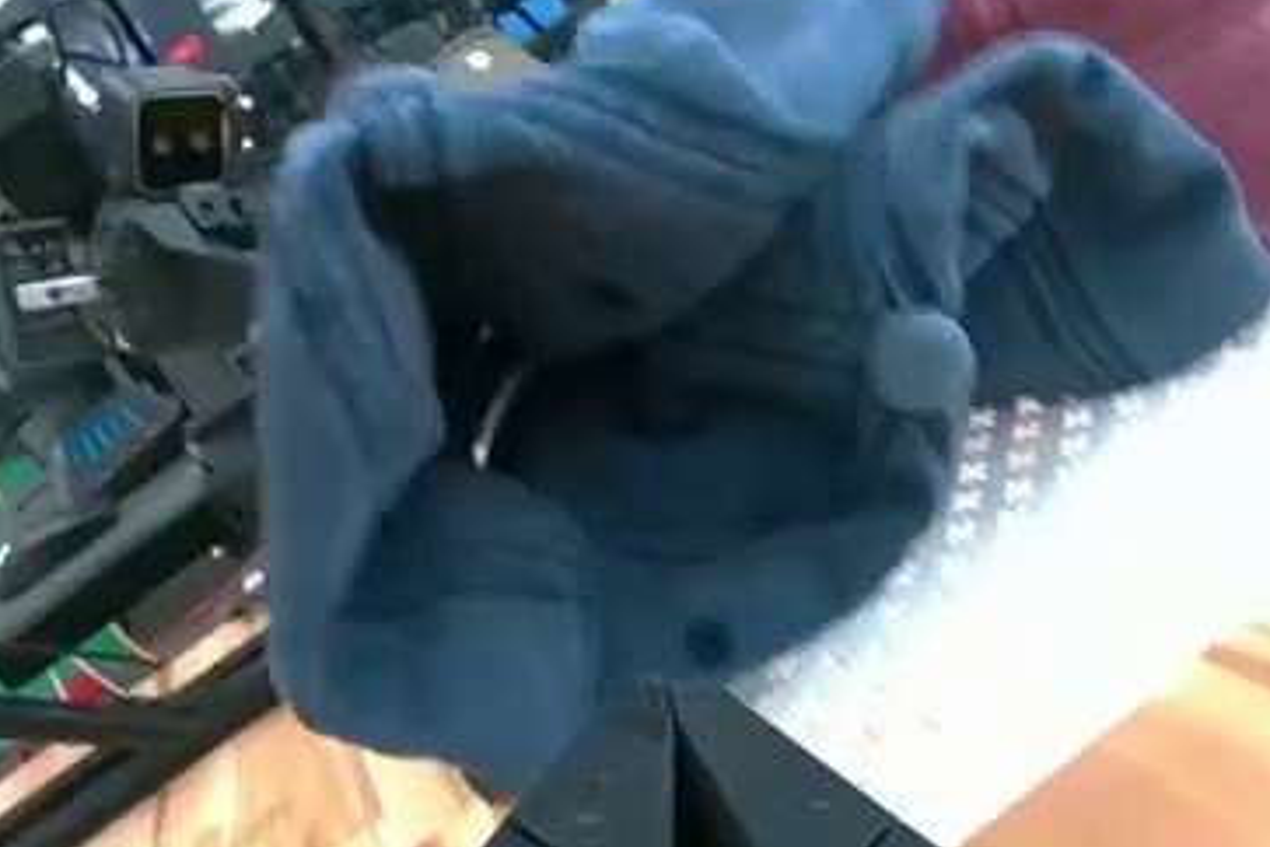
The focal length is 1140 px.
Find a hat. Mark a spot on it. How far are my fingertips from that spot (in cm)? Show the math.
Where the fingertips would meet: pixel (680, 720), depth: about 10.9 cm
Hat: pixel (764, 250), depth: about 19.5 cm
Ahead = object depth - fingertip depth = 19.5 - 10.9 = 8.6 cm
Right of the fingertips: about 2.3 cm
Down from the fingertips: about -6.6 cm
Distance = sqrt(ahead^2 + right^2 + down^2) = sqrt(8.6^2 + 2.3^2 + (-6.6)^2) = 11.1 cm
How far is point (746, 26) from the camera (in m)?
0.201
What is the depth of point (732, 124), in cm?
17.5
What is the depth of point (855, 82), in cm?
19.1
